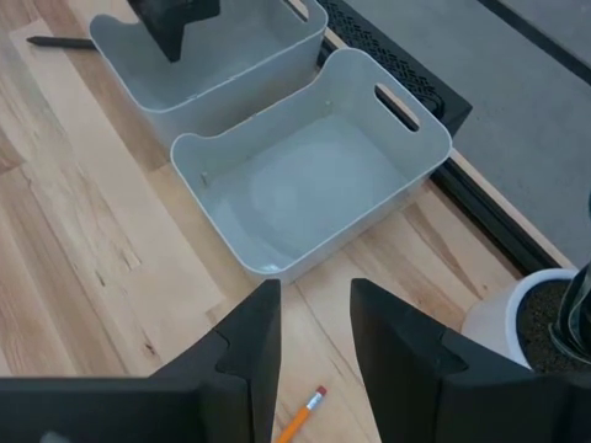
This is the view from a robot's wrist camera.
Q: In a Ken Burns effect going from the potted plant at (575, 320) to the orange pencil at (302, 417), does the view drift left or right?
A: Left.
Q: If the image is rotated 180 degrees, which side of the potted plant at (575, 320) does the orange pencil at (302, 417) end up on: right or left?
A: Right.
Q: If you rotated this photo by 180 degrees, would the potted plant at (575, 320) be the higher of the two, compared with the orange pencil at (302, 417)?
A: No.
